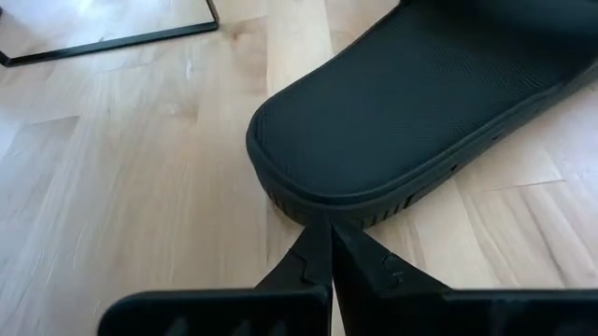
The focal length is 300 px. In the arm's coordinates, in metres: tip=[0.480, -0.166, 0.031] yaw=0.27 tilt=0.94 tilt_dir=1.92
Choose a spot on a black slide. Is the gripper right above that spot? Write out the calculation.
Black slide: at (462, 64)
Going straight down, the gripper lands at: (332, 253)
Error right in the image ≈ 0.075 m
Error up in the image ≈ 0.089 m
Image right, in the arm's axes = (cos(yaw), sin(yaw)) = (cos(0.27), sin(0.27)) = (0.964, 0.267)
Image up, in the arm's axes = (-sin(yaw), cos(yaw)) = (-0.267, 0.964)
Move = error right × image right + error up × image up = 0.075 × (0.964, 0.267) + 0.089 × (-0.267, 0.964) = (0.049, 0.106) m
Target = tip + move = (0.480, -0.166) + (0.049, 0.106) = (0.529, -0.060) m
Distance to move = √(0.049² + 0.106²) = 0.117 m
Lined up (within 0.02 m)? 0.117 ≥ 0.02, so no
